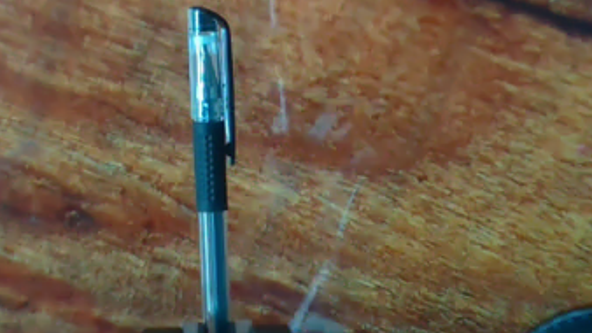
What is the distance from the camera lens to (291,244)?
35.5 centimetres

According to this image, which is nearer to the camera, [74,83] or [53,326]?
[74,83]

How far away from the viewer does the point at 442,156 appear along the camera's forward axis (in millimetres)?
331

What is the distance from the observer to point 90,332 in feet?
1.274

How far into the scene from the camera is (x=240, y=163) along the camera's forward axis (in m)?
0.345

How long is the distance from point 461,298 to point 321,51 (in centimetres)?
12.3

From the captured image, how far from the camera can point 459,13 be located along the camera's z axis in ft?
1.018

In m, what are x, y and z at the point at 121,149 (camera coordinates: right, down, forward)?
(-0.078, -0.007, 0.350)

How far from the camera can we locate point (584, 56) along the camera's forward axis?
31.1 centimetres

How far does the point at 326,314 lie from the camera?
0.366 meters

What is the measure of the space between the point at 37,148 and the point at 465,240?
194 mm

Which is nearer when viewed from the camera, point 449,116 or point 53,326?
point 449,116

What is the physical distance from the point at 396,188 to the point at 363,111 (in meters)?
0.036

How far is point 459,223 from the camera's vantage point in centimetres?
34.0

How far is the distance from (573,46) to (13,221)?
25.9 cm

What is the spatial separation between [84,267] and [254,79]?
5.01 inches

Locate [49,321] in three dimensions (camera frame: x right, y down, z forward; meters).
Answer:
(-0.122, 0.077, 0.390)

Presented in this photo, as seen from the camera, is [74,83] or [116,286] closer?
[74,83]

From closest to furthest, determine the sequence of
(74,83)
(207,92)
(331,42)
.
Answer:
(207,92) < (331,42) < (74,83)

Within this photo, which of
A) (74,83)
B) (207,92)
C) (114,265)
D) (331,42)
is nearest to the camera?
(207,92)

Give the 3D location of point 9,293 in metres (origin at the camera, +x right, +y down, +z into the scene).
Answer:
(-0.142, 0.063, 0.387)

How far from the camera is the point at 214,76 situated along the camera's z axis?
0.528 ft

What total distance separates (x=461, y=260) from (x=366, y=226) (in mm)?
42
